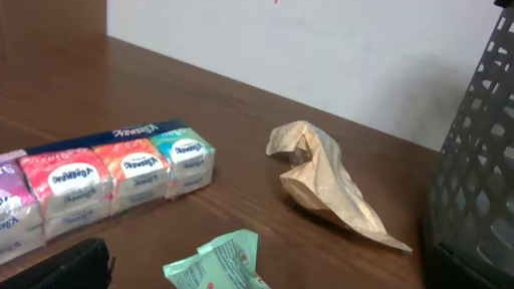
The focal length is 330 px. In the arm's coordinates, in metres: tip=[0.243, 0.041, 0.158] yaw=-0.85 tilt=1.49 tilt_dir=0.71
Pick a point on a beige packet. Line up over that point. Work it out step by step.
Beige packet: pixel (319, 185)
Going straight down, the gripper lands: below the image
Offset right in the image: about 0.085 m
Offset up in the image: about 0.207 m
Image right, in the arm's axes = (cos(yaw), sin(yaw)) = (cos(-0.85), sin(-0.85)) = (0.660, -0.751)
Image up, in the arm's axes = (-sin(yaw), cos(yaw)) = (0.751, 0.660)
Move = offset right * image right + offset up * image up = 0.085 * (0.660, -0.751) + 0.207 * (0.751, 0.660) = (0.212, 0.073) m
Goal = tip + move = (0.243, 0.041) + (0.212, 0.073) = (0.455, 0.114) m
Length of the move = sqrt(0.212^2 + 0.073^2) = 0.224 m
Lined up before moving (within 0.02 m)? 0.224 >= 0.02, so no
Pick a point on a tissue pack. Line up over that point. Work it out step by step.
Tissue pack: pixel (137, 165)
Going straight down, the gripper lands: below the image
Offset right in the image: about -0.094 m
Offset up in the image: about 0.177 m
Image right, in the arm's axes = (cos(yaw), sin(yaw)) = (cos(-0.85), sin(-0.85)) = (0.660, -0.751)
Image up, in the arm's axes = (-sin(yaw), cos(yaw)) = (0.751, 0.660)
Move = offset right * image right + offset up * image up = -0.094 * (0.660, -0.751) + 0.177 * (0.751, 0.660) = (0.071, 0.187) m
Goal = tip + move = (0.243, 0.041) + (0.071, 0.187) = (0.314, 0.228) m
Length of the move = sqrt(0.071^2 + 0.187^2) = 0.200 m
Lined up before moving (within 0.02 m)? 0.200 >= 0.02, so no
